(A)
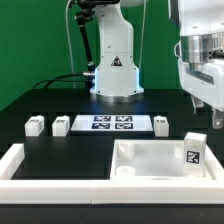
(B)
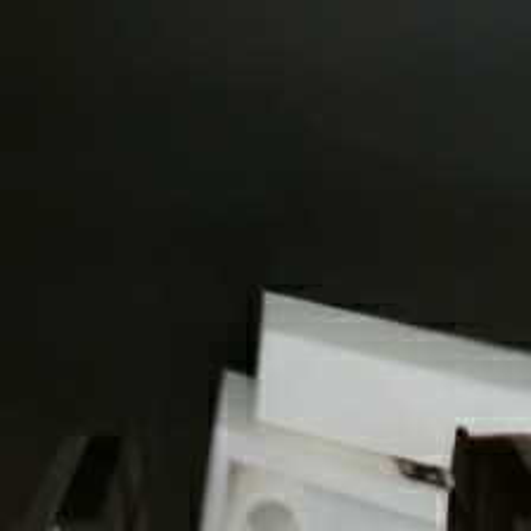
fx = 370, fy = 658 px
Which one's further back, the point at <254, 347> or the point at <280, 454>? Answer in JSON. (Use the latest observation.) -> {"result": "point at <254, 347>"}
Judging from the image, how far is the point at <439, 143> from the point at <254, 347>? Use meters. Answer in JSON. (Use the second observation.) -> {"result_m": 0.090}
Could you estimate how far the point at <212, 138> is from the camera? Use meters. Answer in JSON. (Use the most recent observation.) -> {"result_m": 0.151}
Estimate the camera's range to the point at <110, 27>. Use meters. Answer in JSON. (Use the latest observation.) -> {"result_m": 0.145}
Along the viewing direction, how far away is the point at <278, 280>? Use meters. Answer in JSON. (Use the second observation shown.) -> {"result_m": 0.159}
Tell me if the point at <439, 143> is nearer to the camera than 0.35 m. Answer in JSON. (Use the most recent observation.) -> {"result": true}
